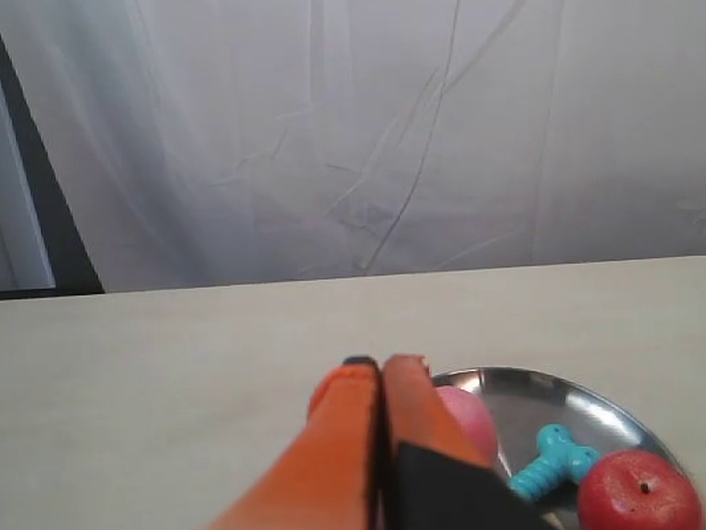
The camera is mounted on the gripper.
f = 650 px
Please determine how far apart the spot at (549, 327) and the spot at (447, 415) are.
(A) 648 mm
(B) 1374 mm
(A)
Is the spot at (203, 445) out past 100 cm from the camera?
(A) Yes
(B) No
(B)
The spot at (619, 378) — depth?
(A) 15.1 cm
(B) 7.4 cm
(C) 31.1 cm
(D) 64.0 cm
(D)
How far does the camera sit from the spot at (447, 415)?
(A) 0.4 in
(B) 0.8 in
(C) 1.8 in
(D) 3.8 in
(D)
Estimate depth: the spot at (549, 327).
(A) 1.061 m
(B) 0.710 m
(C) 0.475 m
(B)
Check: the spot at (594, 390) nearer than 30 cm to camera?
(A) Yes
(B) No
(B)
